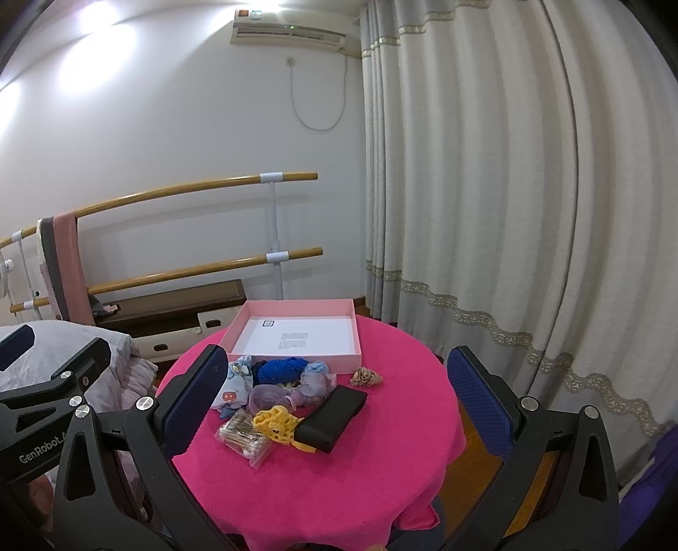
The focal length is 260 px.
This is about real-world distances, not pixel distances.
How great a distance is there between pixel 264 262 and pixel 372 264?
0.808 metres

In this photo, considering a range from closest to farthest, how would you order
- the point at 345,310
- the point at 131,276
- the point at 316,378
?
the point at 316,378
the point at 345,310
the point at 131,276

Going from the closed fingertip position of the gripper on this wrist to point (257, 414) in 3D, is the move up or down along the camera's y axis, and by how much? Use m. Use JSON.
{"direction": "down", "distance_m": 0.164}

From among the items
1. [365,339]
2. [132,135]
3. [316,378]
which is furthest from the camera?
[132,135]

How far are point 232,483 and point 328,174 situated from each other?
1818 millimetres

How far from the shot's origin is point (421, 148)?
126.3 cm

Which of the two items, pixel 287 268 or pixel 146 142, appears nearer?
pixel 146 142

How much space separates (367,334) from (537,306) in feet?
2.672

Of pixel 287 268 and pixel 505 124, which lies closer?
pixel 505 124

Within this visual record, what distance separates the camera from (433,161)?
3.926 feet

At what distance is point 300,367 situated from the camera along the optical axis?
436 mm

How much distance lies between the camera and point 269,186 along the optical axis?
1.575 m

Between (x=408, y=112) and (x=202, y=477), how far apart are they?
1.607 m

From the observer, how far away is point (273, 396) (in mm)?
366

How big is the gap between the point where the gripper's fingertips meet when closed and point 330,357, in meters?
0.352

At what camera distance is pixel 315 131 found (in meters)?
1.610

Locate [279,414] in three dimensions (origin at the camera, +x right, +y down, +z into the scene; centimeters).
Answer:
(-7.2, 18.4, 29.9)

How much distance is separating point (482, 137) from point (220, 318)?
1681 mm

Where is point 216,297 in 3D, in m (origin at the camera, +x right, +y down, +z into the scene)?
(-0.726, 0.154, 1.488)

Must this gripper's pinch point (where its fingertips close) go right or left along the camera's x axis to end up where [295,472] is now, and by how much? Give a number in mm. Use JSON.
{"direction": "left", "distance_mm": 55}

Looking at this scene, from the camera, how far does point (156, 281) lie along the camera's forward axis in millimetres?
1225

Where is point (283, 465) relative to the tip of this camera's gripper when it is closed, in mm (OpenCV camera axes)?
(-73, 231, 156)

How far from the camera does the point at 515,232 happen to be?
888 mm

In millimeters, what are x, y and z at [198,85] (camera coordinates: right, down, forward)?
(-831, -1137, 1127)

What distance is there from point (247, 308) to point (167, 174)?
3.930 ft

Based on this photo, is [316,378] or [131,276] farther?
[131,276]

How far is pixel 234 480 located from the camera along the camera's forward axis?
0.252 m
